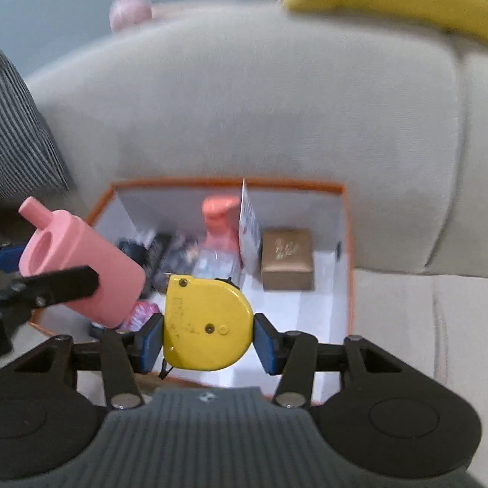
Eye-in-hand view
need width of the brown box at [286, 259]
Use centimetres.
approx. 6.1 centimetres
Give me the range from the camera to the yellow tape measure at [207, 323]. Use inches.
approx. 4.6 inches
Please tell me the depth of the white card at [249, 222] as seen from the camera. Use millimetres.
approx. 296 millimetres
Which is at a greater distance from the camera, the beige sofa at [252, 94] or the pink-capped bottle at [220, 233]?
the pink-capped bottle
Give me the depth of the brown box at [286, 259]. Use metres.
approx. 0.313 metres
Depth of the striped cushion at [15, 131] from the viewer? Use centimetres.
approx. 28.6 centimetres
